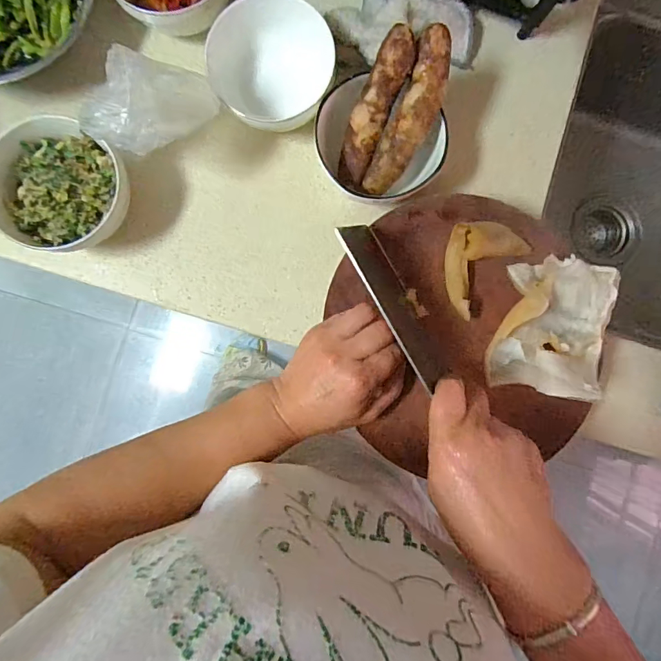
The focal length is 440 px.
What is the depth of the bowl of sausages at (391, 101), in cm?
39.1
